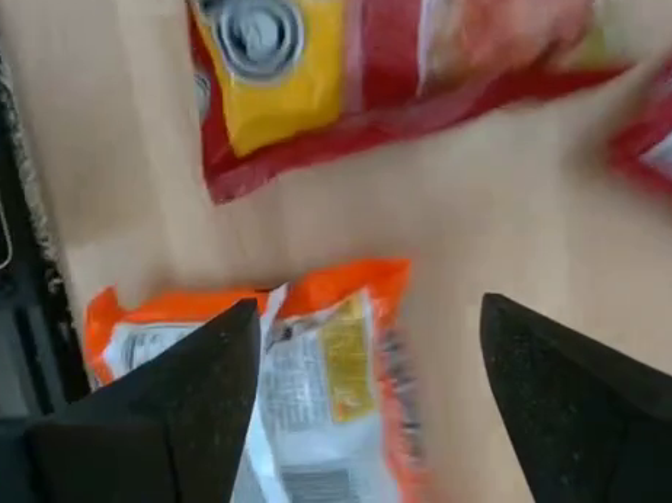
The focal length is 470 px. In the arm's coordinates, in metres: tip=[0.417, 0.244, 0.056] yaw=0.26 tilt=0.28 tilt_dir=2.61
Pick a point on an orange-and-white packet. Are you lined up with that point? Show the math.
Orange-and-white packet: at (297, 365)
Going straight down, the gripper lands at: (391, 269)
Gap right in the picture ≈ -0.030 m
Gap up in the picture ≈ -0.031 m
Picture right, in the arm's axes = (cos(yaw), sin(yaw)) = (cos(0.26), sin(0.26)) = (0.966, 0.257)
Picture up, in the arm's axes = (-sin(yaw), cos(yaw)) = (-0.257, 0.966)
Move = gap right · picture right + gap up · picture up = -0.030 · (0.966, 0.257) + (-0.031) · (-0.257, 0.966) = (-0.021, -0.038) m
Target = tip + move = (0.417, 0.244) + (-0.021, -0.038) = (0.396, 0.206) m
Length of the move = √((-0.021)² + (-0.038)²) = 0.043 m
Lined up (within 0.02 m)? 0.043 ≥ 0.02, so no
